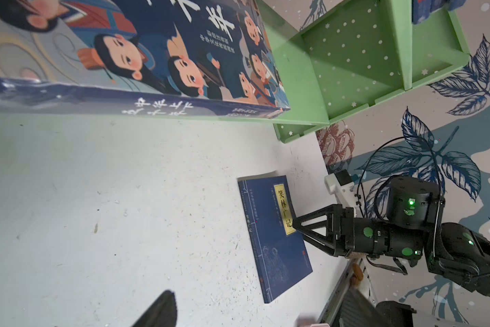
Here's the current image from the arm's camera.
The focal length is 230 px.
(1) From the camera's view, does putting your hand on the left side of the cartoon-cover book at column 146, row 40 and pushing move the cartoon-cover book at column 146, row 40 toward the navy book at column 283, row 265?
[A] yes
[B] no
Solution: A
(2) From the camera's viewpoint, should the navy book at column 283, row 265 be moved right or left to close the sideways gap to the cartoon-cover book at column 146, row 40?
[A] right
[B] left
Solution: B
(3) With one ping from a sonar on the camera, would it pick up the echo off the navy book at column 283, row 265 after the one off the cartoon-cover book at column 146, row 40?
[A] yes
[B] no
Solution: A
